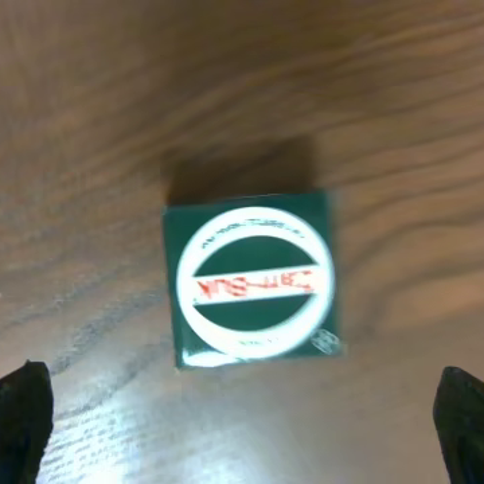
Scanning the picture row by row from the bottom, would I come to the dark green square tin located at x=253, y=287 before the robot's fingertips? Nope.
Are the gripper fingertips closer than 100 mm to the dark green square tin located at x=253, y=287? Yep.
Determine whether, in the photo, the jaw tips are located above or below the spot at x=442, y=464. Above.
